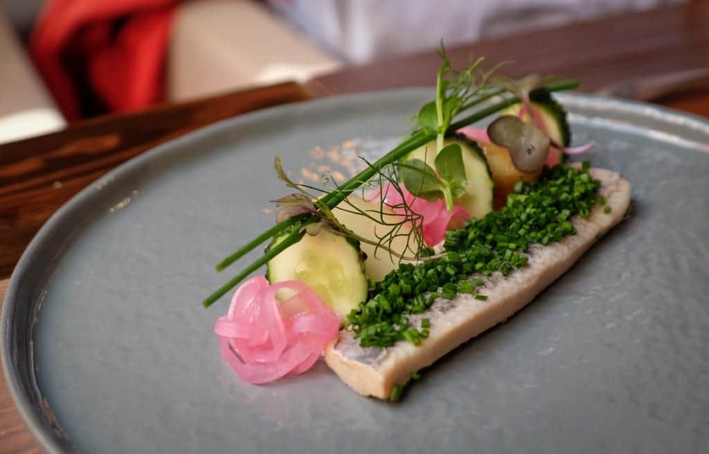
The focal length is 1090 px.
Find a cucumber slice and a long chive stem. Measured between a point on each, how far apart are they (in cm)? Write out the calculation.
Cucumber slice: at (322, 269), depth ≈ 35.2 cm
Long chive stem: at (355, 184), depth ≈ 36.8 cm
Gap in the image plane ≈ 3.0 cm
Depth gap = 36.8 - 35.2 = 1.6 cm
Distance = √(gap in the image plane² + depth gap²) = √(3.0² + 1.6²) = 3.4 cm
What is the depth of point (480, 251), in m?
0.372
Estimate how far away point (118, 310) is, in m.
0.369
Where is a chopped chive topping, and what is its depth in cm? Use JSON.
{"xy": [476, 255], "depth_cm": 37.1}
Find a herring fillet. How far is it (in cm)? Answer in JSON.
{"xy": [473, 310], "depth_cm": 35.2}
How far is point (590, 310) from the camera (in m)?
0.366
